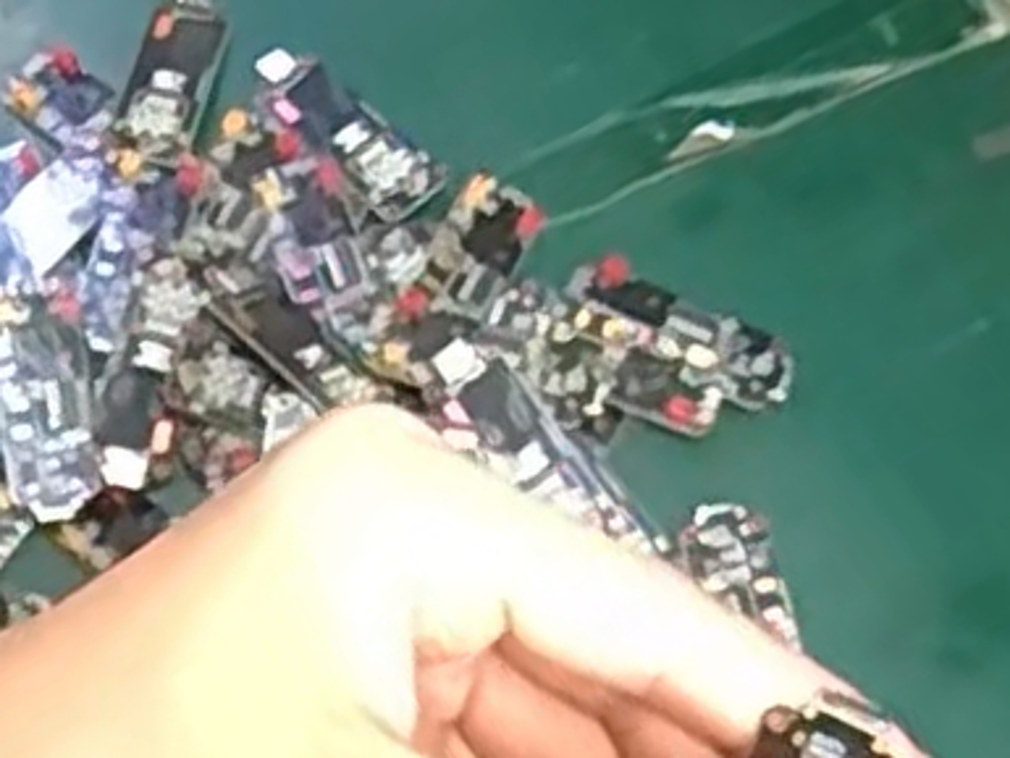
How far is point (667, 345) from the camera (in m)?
0.378
